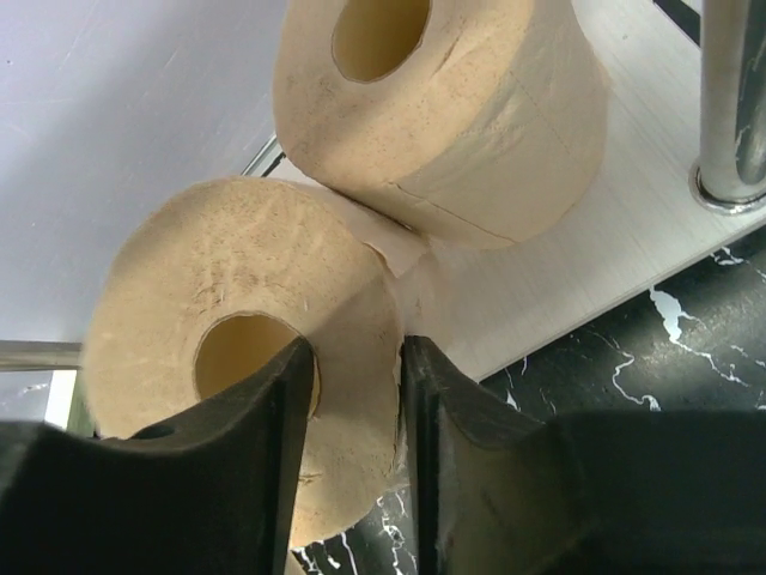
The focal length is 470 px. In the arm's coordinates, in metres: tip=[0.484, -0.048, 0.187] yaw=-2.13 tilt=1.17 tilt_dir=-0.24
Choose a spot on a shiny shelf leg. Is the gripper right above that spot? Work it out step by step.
Shiny shelf leg: pixel (733, 108)
Where the gripper would land: (488, 357)
Offset right in the image ≈ 0.104 m
Offset up in the image ≈ 0.058 m
Image right, in the arm's axes = (cos(yaw), sin(yaw)) = (cos(-2.13), sin(-2.13)) = (-0.531, -0.848)
Image up, in the arm's axes = (-sin(yaw), cos(yaw)) = (0.848, -0.531)
Move = offset right × image right + offset up × image up = 0.104 × (-0.531, -0.848) + 0.058 × (0.848, -0.531) = (-0.006, -0.119) m
Target = tip + move = (0.484, -0.048) + (-0.006, -0.119) = (0.478, -0.167) m
Distance to move = √((-0.006)² + (-0.119)²) = 0.119 m
Lined up (within 0.02 m)? 0.119 ≥ 0.02, so no
